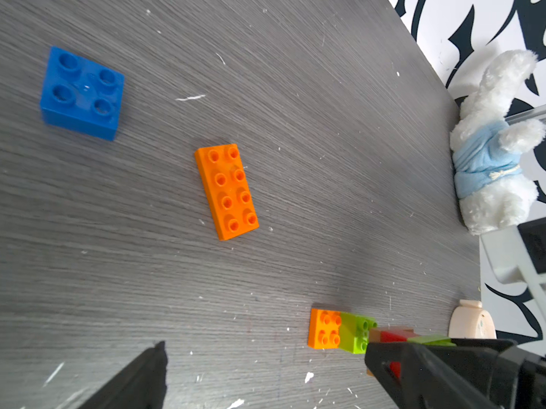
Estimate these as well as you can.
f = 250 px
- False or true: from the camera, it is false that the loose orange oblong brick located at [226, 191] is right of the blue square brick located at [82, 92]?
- false
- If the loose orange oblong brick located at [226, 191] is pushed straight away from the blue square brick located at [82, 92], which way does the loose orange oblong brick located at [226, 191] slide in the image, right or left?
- right
